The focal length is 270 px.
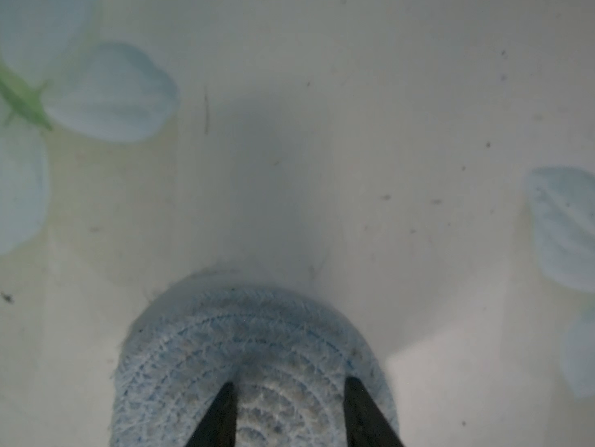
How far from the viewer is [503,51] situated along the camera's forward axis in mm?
98

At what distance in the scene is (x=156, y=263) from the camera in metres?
0.10

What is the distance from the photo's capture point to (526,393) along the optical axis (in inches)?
4.16

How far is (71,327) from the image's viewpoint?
9.7 centimetres

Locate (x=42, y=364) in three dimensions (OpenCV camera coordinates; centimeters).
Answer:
(-9.8, 5.0, 9.7)

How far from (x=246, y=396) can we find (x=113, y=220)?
0.07 m

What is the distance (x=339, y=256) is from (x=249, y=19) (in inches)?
3.22

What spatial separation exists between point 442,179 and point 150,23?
0.368ft

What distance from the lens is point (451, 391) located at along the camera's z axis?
0.341ft

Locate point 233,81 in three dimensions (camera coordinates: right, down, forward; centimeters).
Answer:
(-2.2, -4.5, 9.5)

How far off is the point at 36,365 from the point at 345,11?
0.16 m

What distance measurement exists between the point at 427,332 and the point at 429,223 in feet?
0.12

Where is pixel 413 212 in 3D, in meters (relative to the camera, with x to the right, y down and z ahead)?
(0.041, -0.003, 0.100)

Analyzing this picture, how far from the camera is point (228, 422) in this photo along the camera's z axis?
7.8 centimetres

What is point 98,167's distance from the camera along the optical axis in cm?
9.5

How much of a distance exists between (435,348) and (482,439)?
0.04 m

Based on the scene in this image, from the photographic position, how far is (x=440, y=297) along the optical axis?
0.10m

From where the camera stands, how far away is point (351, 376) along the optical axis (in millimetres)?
95
